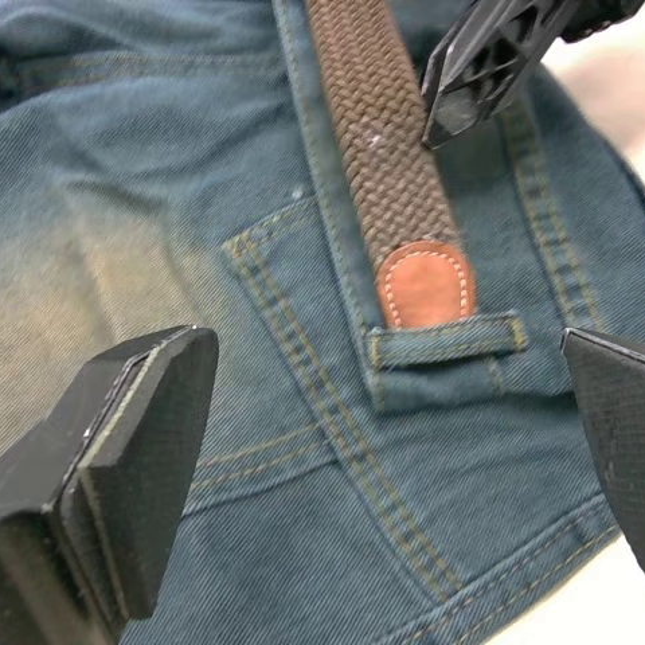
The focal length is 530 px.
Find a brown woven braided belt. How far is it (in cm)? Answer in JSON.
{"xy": [421, 268], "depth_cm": 15.3}
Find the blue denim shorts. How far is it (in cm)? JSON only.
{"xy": [140, 178], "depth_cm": 16.9}
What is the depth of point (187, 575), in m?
0.13
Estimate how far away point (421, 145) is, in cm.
16.4
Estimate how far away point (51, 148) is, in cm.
17.0
